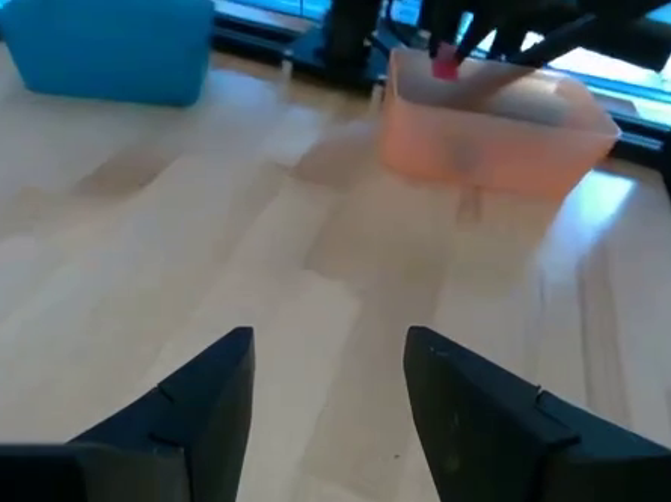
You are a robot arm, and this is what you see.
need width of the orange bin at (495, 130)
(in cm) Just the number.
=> 18.9
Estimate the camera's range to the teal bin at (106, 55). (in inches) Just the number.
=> 17.7
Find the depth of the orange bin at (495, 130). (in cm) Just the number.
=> 39.5
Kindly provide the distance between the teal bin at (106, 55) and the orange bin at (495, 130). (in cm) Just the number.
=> 35.1
